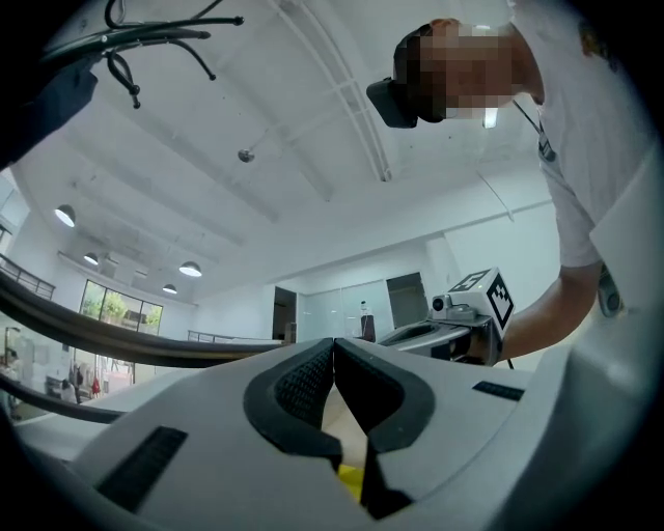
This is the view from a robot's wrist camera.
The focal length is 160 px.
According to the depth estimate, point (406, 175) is 2.78 metres from the camera.
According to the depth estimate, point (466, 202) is 2.05 metres from the camera.
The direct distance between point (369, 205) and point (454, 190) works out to 1.61 metres.
